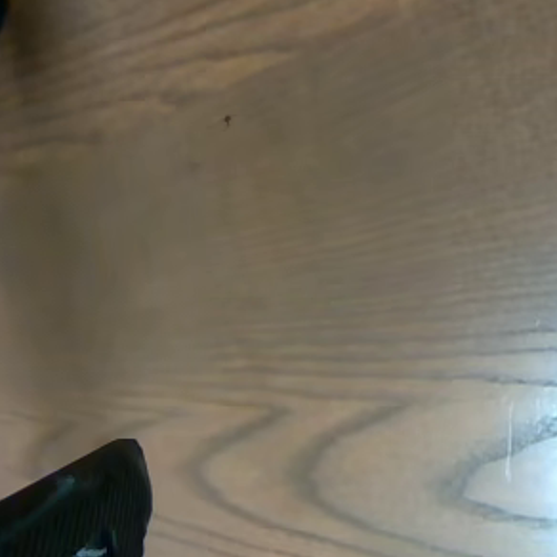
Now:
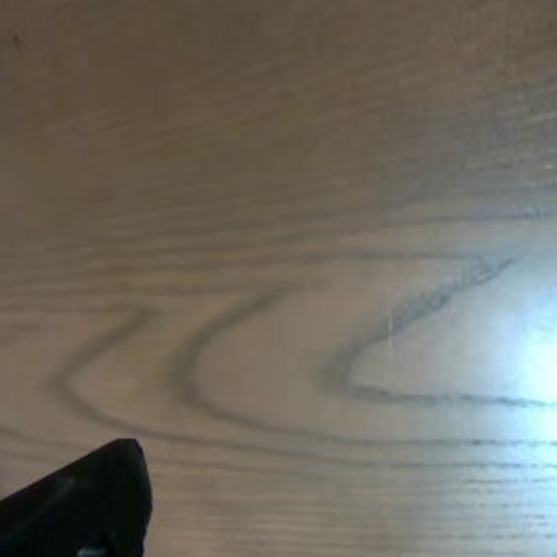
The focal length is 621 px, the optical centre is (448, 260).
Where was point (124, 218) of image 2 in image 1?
[268, 324]
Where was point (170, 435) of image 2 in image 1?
[288, 529]
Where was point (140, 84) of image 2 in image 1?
[295, 210]
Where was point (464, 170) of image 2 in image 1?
out of view
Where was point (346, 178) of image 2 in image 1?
[475, 305]
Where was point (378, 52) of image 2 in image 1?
[513, 196]
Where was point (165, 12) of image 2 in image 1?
[323, 151]
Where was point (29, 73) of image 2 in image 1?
[201, 194]
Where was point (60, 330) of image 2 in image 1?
[198, 419]
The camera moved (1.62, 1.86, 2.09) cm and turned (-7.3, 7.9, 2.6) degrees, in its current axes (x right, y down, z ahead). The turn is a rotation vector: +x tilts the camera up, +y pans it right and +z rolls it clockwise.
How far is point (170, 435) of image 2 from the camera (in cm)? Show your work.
In image 1: (288, 529)
Lens distortion: small
Without the rotation = (288, 529) rotated by (7.3, -7.9, -2.6) degrees = (214, 458)
Disparity in x = 214 - 170 = 44 px
Pixels from centre = 214 - 448 = -234 px
Depth = (focal length * move right - pixels from centre * move ahead) / disparity = (621 * 1.62 - (-234) * 2.09) / 44 = (1006.02 - (-489.06)) / 44 = 1495.08 / 44 = 34.0 cm
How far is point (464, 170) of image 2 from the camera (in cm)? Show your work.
In image 1: out of view, so can't triangulate
Depth by eye: about 23.4 cm
